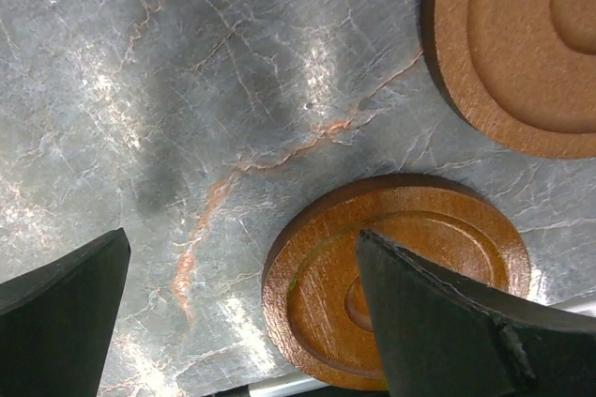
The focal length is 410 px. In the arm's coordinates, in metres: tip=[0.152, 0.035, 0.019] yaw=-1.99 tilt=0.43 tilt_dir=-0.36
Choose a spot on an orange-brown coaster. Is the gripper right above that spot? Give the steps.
Orange-brown coaster: pixel (532, 28)
Spot straight below the gripper: (241, 216)
Error right in the picture ≈ 0.089 m
Error up in the picture ≈ 0.071 m
Picture right, in the arm's axes = (cos(yaw), sin(yaw)) = (cos(-1.99), sin(-1.99)) = (-0.407, -0.913)
Picture up, in the arm's axes = (-sin(yaw), cos(yaw)) = (0.913, -0.407)
Move = error right × picture right + error up × picture up = 0.089 × (-0.407, -0.913) + 0.071 × (0.913, -0.407) = (0.029, -0.110) m
Target = tip + move = (0.152, 0.035) + (0.029, -0.110) = (0.181, -0.075) m
Distance to move = √(0.029² + (-0.110)²) = 0.114 m
Lined up (within 0.02 m)? 0.114 ≥ 0.02, so no
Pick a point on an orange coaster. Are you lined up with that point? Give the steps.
Orange coaster: pixel (420, 208)
Spot straight below the gripper: (241, 216)
Error right in the picture ≈ 0.066 m
Error up in the picture ≈ 0.009 m
Picture right, in the arm's axes = (cos(yaw), sin(yaw)) = (cos(-1.99), sin(-1.99)) = (-0.407, -0.913)
Picture up, in the arm's axes = (-sin(yaw), cos(yaw)) = (0.913, -0.407)
Move = error right × picture right + error up × picture up = 0.066 × (-0.407, -0.913) + 0.009 × (0.913, -0.407) = (-0.019, -0.064) m
Target = tip + move = (0.152, 0.035) + (-0.019, -0.064) = (0.133, -0.029) m
Distance to move = √((-0.019)² + (-0.064)²) = 0.067 m
Lined up (within 0.02 m)? 0.067 ≥ 0.02, so no
